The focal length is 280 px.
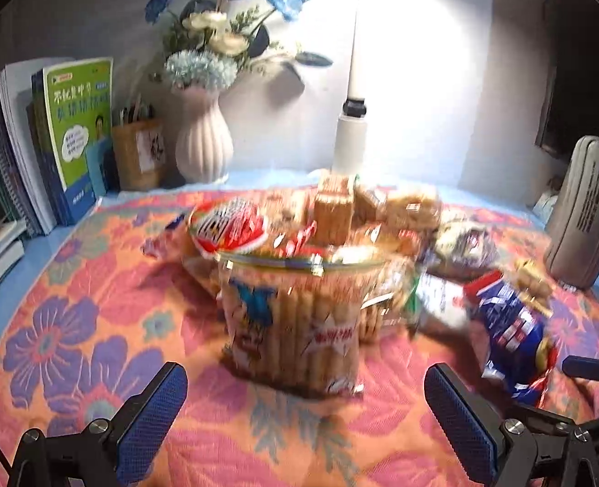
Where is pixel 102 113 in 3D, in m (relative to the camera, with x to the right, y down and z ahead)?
(-0.356, -0.255, 0.387)

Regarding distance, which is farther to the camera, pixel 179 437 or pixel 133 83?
pixel 133 83

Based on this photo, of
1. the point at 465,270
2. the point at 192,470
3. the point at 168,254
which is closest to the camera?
the point at 192,470

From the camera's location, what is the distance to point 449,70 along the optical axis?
1.317ft

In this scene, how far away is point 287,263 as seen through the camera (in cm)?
15.0

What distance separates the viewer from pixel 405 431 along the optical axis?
13.2cm

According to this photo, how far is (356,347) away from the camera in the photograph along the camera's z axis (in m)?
0.147

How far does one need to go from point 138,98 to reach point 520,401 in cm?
58.9

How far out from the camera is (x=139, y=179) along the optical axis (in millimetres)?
421

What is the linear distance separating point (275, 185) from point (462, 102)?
40.3 cm

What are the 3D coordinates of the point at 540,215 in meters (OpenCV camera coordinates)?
(0.557, -0.091, 0.479)

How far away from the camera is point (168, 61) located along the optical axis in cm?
30.6

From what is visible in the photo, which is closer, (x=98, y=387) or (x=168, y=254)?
(x=98, y=387)

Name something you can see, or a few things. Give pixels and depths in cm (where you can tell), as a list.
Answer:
- grey pouch [585,211]
- white lamp post [353,111]: 39.2 cm
- red-and-white pack [231,228]: 21.0 cm
- wooden pen holder [138,155]: 40.1 cm
- floral cloth [254,473]: 11.1 cm

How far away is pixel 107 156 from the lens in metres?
0.433

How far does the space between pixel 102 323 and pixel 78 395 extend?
6.7cm

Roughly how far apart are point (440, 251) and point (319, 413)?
0.184 metres

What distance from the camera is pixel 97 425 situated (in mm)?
55
